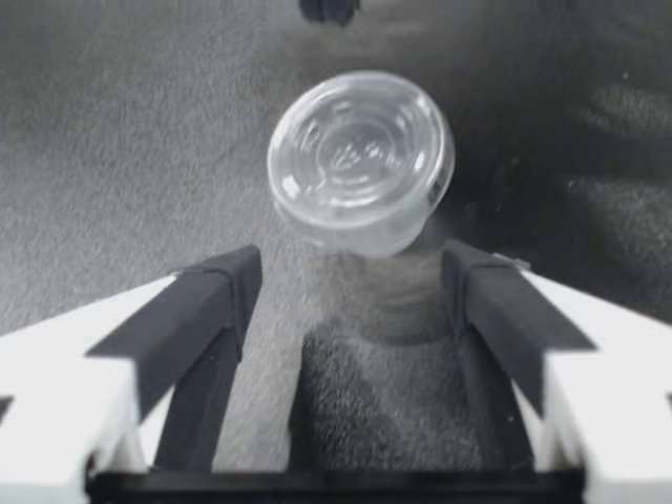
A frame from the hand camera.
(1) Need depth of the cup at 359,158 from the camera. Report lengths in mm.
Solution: 155
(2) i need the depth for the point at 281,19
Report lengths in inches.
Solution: 9.1
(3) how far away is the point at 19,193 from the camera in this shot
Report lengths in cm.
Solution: 22.4
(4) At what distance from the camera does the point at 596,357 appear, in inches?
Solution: 2.8
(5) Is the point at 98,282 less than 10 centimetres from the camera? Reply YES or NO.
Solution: NO
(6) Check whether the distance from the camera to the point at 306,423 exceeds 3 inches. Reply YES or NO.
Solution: YES
